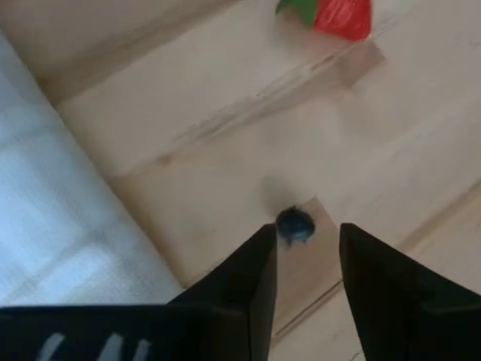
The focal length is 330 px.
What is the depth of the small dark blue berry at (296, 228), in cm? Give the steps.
Actual size ≈ 1.4 cm
Endpoints: (288, 209), (302, 242)
Size in the image = √((302 − 288)² + (242 − 209)²) = 36 px
Depth = focal length × actual size ÷ size in the image = 330 × 1.4 ÷ 36 = 12.8 cm
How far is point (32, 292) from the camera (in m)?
0.100
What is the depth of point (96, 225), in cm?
10.6
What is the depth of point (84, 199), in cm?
10.7
